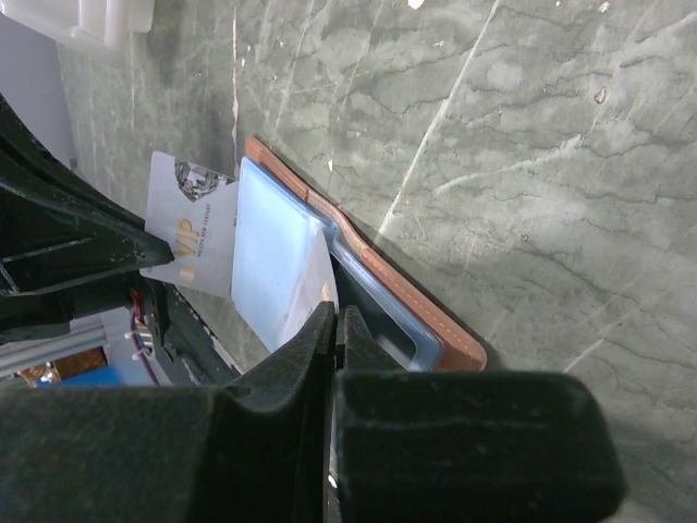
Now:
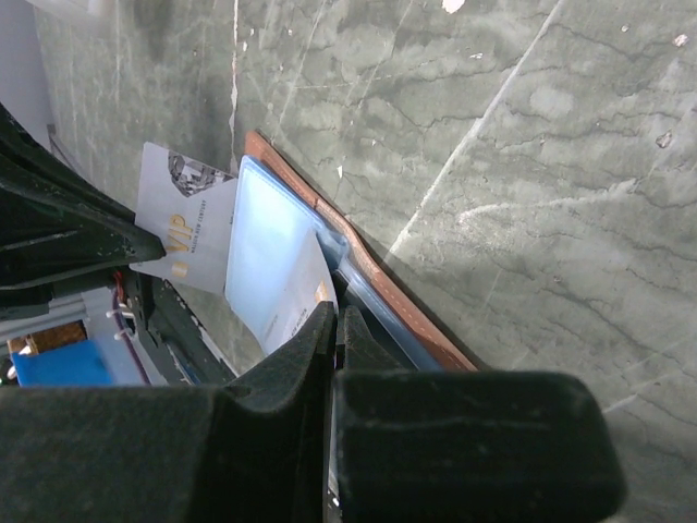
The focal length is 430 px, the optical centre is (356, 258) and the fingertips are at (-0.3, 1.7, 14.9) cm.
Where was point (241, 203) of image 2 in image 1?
[242, 204]
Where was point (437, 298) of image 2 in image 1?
[422, 271]
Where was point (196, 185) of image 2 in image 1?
[201, 190]
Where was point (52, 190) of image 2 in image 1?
[69, 199]
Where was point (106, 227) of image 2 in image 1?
[117, 233]
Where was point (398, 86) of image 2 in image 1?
[375, 80]
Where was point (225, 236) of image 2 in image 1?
[230, 239]
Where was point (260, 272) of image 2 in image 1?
[263, 272]
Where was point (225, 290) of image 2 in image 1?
[232, 293]
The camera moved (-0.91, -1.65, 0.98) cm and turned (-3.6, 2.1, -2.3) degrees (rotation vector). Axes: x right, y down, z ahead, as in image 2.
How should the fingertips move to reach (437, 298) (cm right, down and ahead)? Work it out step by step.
In image 1: (422, 271)
Lens distortion: small
Corrected for the turn = (422, 271) rotated by (3.6, -2.1, 2.3) degrees = (406, 246)
Disparity in y = 246 - 298 = -52 px
Pixels from centre = 246 - 258 = -12 px
Depth = (focal length · move down - pixels from centre · move ahead) / disparity = (430 · (-1.65) - (-12) · 0.98) / (-52) = (-709.5 - (-11.76)) / (-52) = -697.74 / (-52) = 13.4 cm
Right of the camera = (x - centre x) · depth / focal length = (437 - 356) · 13.4 / 430 = 2.5 cm
Down from the camera = (y - centre y) · depth / focal length = (298 - 258) · 13.4 / 430 = 1.2 cm
From the fingertips = (right, down, depth) - fingertips = (2.5, 1.2, 13.4) - (-0.3, 1.7, 14.9) = (2.8, -0.5, -1.5) cm
Would closing now pinch that exact spot? maybe
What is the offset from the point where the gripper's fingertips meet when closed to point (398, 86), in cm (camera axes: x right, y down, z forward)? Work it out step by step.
In image 1: (375, 80)
Lens distortion: small
Corrected for the turn = (375, 80) rotated by (3.6, -2.1, 2.3) degrees = (367, 48)
Disparity in y = 48 - 86 = -38 px
Pixels from centre = 48 - 258 = -210 px
Depth = (focal length · move down - pixels from centre · move ahead) / disparity = (430 · (-1.65) - (-210) · 0.98) / (-38) = (-709.5 - (-205.8)) / (-38) = -503.7 / (-38) = 13.3 cm
Right of the camera = (x - centre x) · depth / focal length = (398 - 356) · 13.3 / 430 = 1.3 cm
Down from the camera = (y - centre y) · depth / focal length = (86 - 258) · 13.3 / 430 = -5.3 cm
From the fingertips = (right, down, depth) - fingertips = (1.3, -5.3, 13.3) - (-0.3, 1.7, 14.9) = (1.6, -7.0, -1.6) cm
Would closing now pinch that exact spot? no
